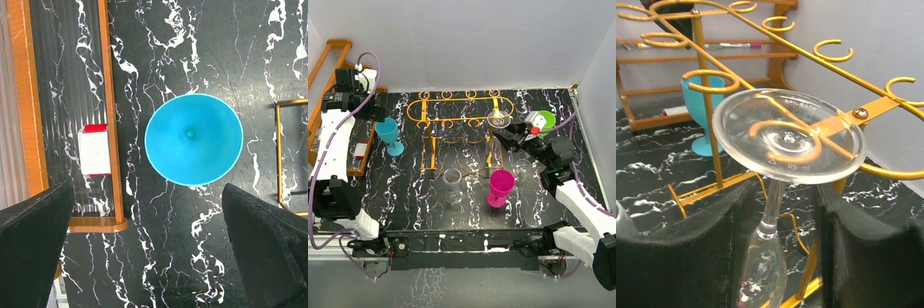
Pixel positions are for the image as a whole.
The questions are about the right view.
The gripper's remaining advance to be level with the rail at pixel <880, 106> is 4.6 centimetres.
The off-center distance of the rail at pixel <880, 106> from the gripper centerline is 6.3 centimetres right.
